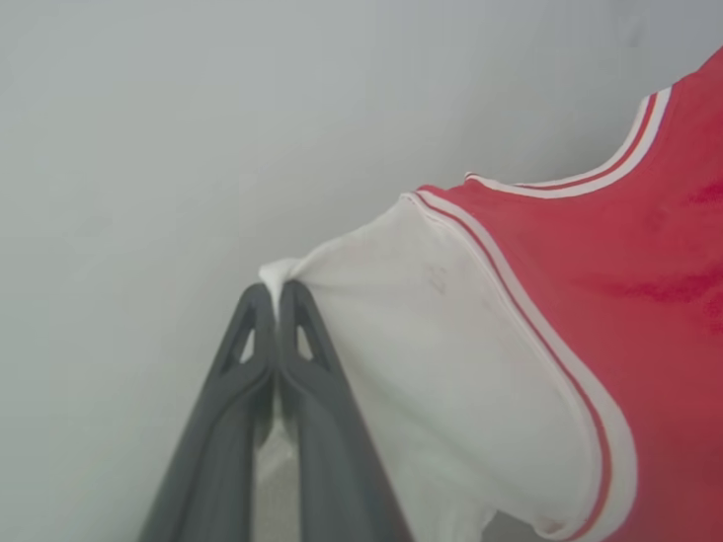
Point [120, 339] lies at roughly 18.6 inches from the camera.
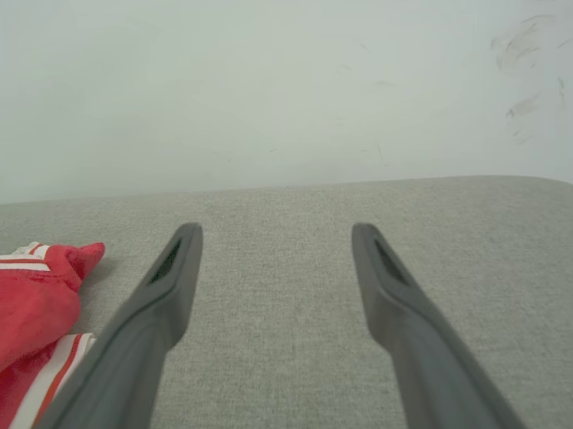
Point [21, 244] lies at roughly 12.9 inches from the camera.
